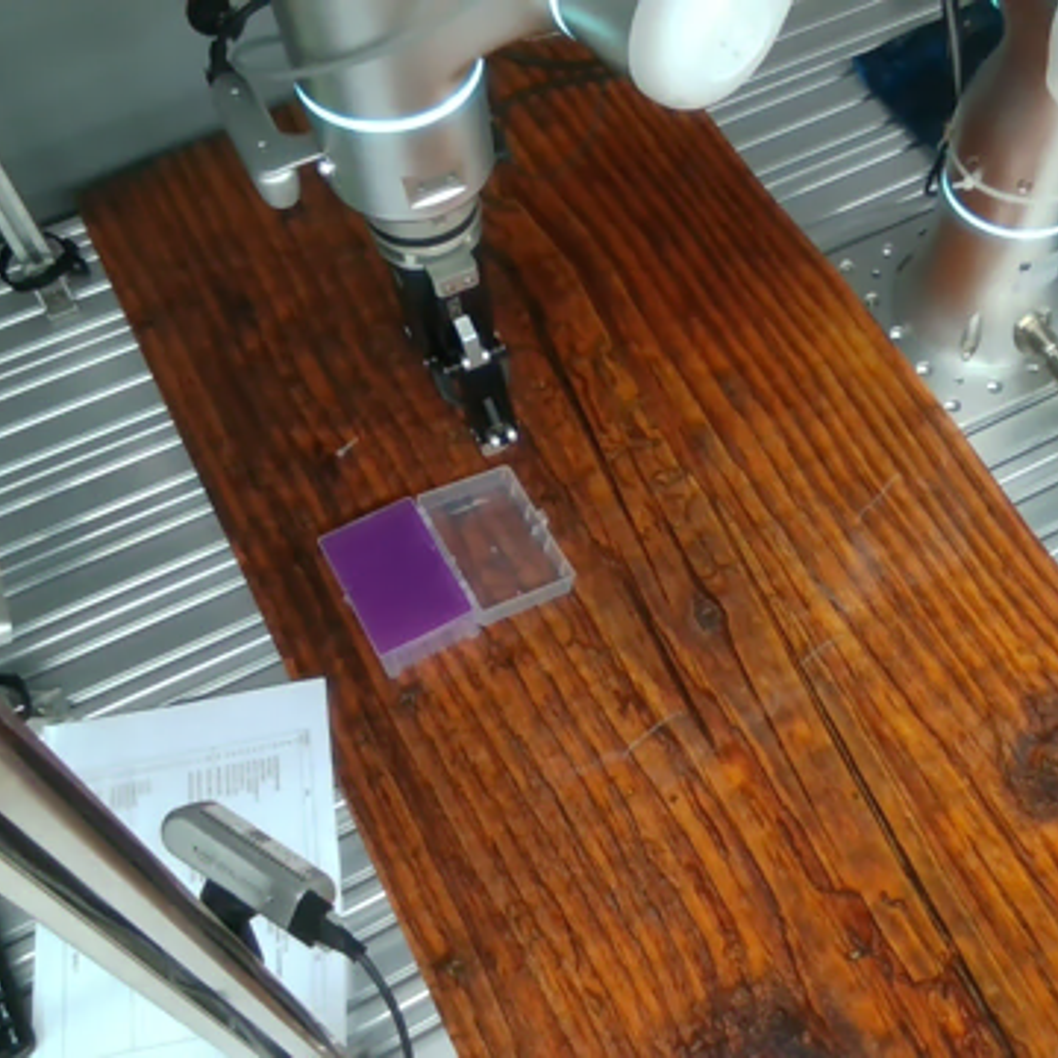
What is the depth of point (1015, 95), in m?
0.999
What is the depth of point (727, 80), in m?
0.681
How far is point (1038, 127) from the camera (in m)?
1.008
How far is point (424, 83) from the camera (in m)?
0.689
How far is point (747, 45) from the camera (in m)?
0.673
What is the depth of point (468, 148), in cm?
74.8
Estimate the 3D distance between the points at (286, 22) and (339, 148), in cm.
7.9
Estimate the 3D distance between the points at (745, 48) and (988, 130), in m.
0.422
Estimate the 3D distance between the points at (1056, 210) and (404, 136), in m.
0.579
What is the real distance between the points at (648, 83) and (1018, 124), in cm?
44.7
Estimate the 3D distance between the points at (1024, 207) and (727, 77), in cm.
46.9
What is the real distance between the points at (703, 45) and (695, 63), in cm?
1.0
